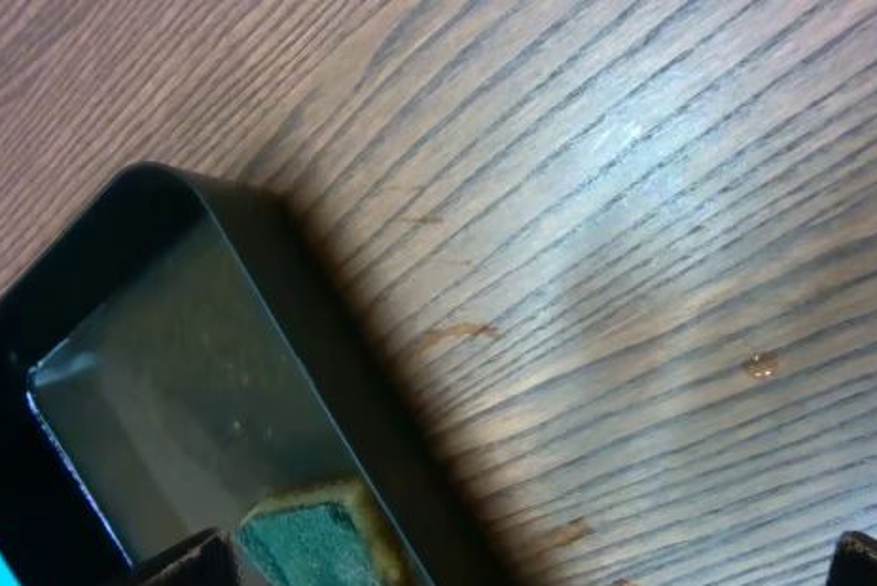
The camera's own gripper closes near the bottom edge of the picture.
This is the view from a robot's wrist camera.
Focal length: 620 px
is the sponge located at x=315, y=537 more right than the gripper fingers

No.

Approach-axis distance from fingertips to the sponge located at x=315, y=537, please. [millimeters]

93mm.

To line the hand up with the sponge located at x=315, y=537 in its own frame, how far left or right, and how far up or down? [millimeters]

75mm left, then 80mm down.

